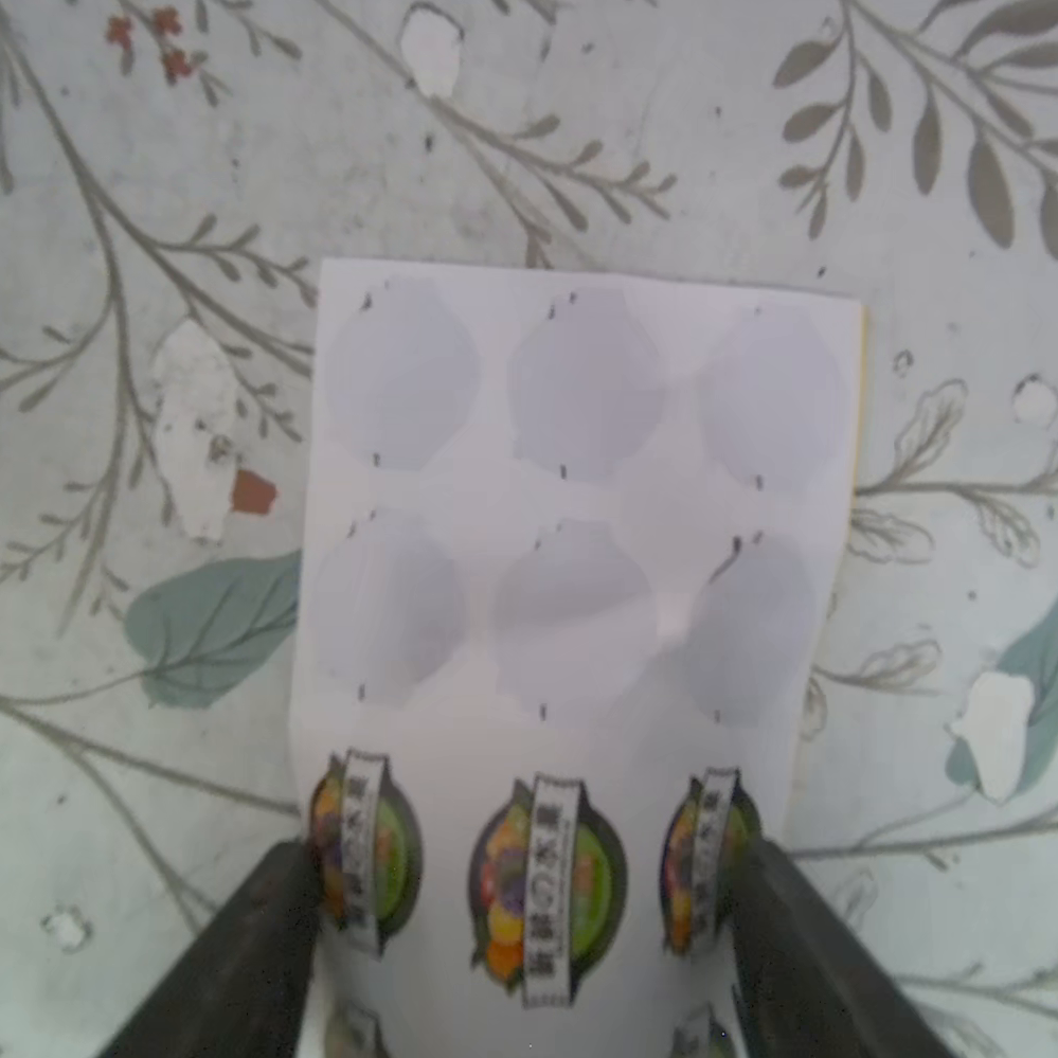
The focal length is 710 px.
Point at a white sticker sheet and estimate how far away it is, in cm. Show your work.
Pixel: (579, 507)
Opposite edges: (291, 680), (796, 719)
Apparent size = √((796 - 291)² + (719 - 680)²) = 507 px
True size ≈ 6.8 cm
Depth = focal length × true size / apparent size = 710 × 6.8 / 507 = 9.5 cm
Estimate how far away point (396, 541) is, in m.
0.095
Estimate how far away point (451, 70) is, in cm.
9.5
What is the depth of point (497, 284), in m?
0.095
